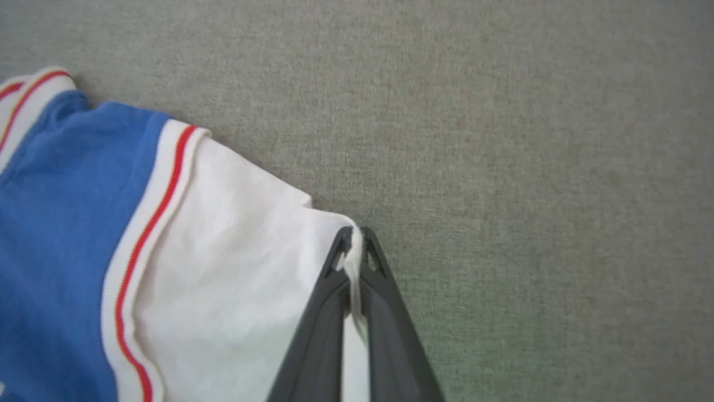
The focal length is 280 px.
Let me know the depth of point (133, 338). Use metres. 0.105 metres
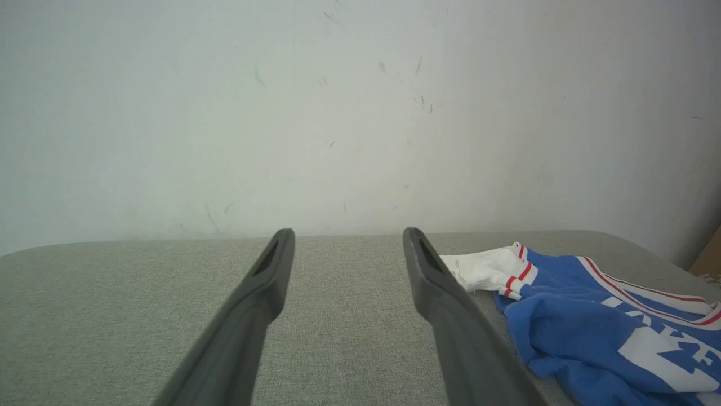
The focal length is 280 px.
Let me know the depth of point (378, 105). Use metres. 0.500 metres
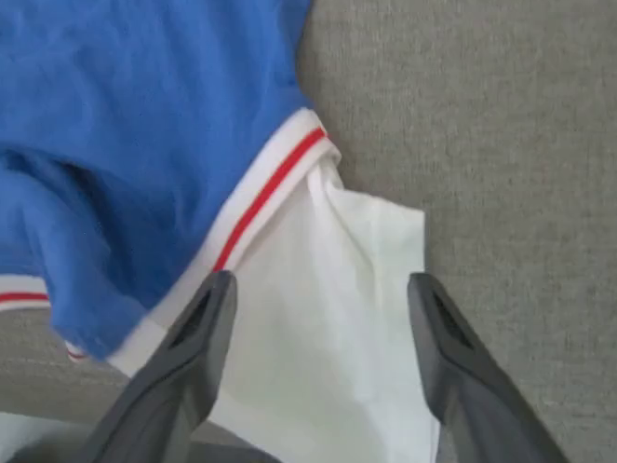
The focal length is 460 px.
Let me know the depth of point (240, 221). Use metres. 0.168 metres
